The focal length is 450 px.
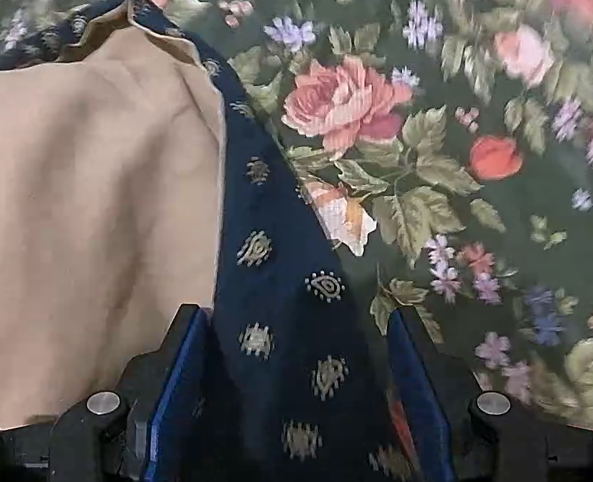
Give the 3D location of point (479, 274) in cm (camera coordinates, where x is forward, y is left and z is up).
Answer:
(16.6, -7.2, -1.4)

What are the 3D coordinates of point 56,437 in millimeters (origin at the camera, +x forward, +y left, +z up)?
(67, 43, -36)

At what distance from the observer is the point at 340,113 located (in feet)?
0.658

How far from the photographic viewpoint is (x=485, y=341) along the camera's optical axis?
15.2 centimetres

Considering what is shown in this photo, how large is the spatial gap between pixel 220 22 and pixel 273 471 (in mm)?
224

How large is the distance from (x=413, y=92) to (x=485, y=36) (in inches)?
2.44

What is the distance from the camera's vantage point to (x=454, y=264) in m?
0.165

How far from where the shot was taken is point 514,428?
69mm

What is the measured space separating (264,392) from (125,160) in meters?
0.091

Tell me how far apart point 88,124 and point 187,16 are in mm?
121

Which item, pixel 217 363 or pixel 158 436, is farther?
pixel 217 363

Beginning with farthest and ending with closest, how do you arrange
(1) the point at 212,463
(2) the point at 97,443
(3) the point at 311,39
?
(3) the point at 311,39
(1) the point at 212,463
(2) the point at 97,443

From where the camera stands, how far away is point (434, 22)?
22.0 cm

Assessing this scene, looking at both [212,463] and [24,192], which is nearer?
[212,463]

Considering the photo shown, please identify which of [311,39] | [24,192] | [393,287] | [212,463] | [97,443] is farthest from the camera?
[311,39]

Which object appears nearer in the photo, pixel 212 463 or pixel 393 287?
pixel 212 463

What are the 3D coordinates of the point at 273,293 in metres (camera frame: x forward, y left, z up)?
(0.135, 0.007, -0.016)

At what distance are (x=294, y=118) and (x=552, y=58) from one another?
0.153 m

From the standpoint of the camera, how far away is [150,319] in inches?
5.52

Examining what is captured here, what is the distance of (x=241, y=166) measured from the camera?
0.520ft

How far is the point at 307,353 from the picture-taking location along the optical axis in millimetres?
126

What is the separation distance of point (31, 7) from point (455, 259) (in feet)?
0.983

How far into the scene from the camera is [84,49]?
18.3 cm
